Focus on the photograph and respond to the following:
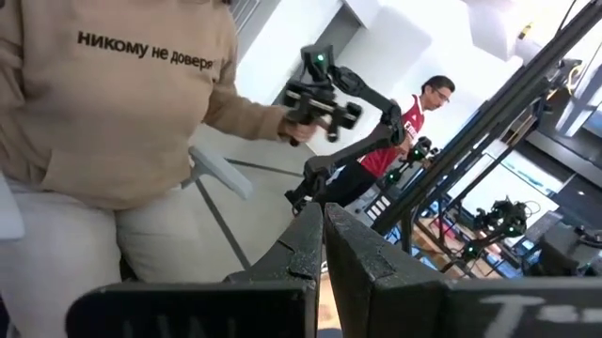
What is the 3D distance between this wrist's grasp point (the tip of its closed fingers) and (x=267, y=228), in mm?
2241

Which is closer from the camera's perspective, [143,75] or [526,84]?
[143,75]

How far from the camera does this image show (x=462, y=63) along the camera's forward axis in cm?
365.6

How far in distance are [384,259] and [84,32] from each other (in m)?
0.526

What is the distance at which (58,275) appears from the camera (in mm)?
545

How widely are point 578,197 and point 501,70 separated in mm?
1645

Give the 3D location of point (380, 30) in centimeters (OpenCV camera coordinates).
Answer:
(106.4, -180.2, 400.2)

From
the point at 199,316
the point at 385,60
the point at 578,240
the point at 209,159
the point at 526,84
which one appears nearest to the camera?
the point at 199,316

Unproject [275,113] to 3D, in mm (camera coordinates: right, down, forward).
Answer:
(-51, -116, 650)

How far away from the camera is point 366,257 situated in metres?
0.067

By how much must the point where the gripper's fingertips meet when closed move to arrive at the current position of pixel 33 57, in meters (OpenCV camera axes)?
(-0.376, -0.170, 0.308)

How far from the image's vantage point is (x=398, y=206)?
795 millimetres

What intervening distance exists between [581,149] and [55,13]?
14.772ft

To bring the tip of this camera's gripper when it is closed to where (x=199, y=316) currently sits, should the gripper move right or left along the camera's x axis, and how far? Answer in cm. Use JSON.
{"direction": "left", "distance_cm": 2.2}

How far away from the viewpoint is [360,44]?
4122 mm

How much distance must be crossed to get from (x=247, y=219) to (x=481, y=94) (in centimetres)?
311.9

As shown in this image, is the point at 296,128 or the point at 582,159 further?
the point at 582,159

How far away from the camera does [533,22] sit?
294.0 centimetres

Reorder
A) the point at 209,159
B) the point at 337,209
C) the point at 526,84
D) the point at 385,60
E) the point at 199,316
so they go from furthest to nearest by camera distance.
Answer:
the point at 385,60 > the point at 209,159 > the point at 526,84 > the point at 337,209 > the point at 199,316

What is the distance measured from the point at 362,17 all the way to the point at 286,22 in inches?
42.22

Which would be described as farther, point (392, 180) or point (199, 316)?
point (392, 180)

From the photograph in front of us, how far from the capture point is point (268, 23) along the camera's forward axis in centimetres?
354.6

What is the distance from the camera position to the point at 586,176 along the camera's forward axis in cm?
331.5

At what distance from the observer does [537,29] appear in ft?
9.727

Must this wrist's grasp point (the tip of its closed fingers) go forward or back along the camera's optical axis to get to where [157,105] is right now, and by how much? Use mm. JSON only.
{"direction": "forward", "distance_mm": 422}

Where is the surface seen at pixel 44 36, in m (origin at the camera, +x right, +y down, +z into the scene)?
(-0.343, -0.178, 0.409)

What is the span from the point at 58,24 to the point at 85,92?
93 mm
